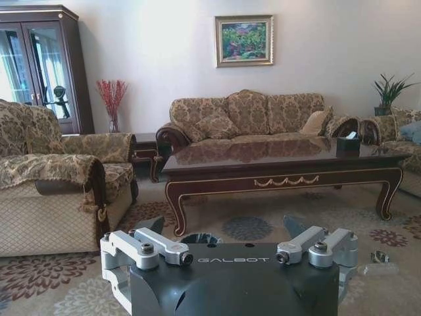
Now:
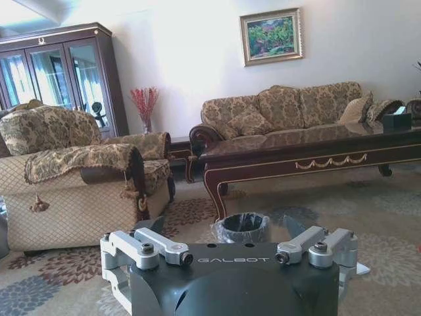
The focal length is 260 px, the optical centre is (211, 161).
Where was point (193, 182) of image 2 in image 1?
[158, 181]
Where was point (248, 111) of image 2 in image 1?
[217, 114]
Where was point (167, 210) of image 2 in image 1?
[128, 214]
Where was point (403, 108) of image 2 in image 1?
[354, 133]
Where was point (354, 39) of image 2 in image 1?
[322, 52]
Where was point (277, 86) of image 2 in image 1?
[247, 90]
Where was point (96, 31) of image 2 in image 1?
[60, 15]
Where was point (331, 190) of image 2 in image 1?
[287, 201]
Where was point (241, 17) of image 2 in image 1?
[216, 17]
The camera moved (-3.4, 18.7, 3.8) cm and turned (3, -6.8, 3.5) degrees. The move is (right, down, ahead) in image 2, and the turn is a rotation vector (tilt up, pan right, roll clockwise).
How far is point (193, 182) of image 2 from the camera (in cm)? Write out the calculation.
Match in image 1: (158, 181)
Lens distortion: small
Without the rotation = (158, 181) rotated by (-3, 6.8, -3.5) degrees = (191, 197)
Shift in y = 197 − 182 = 15 px
Pixels from centre = 197 − 161 = 36 px
Depth = (focal length × move down − pixels from centre × move ahead) ÷ shift = (260 × 18.7 − 36 × 3.8) ÷ 15 = (4862 − 136.8) ÷ 15 = 4725.2 ÷ 15 = 315.0 cm
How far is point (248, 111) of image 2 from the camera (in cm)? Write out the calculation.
Match in image 1: (217, 114)
Lens distortion: small
Without the rotation = (217, 114) rotated by (-3, 6.8, -3.5) degrees = (245, 126)
Shift in y = 126 − 111 = 15 px
Pixels from centre = 126 − 161 = -35 px
Depth = (focal length × move down − pixels from centre × move ahead) ÷ shift = (260 × 18.7 − (-35) × 3.8) ÷ 15 = (4862 − (-133)) ÷ 15 = 4995 ÷ 15 = 333.0 cm
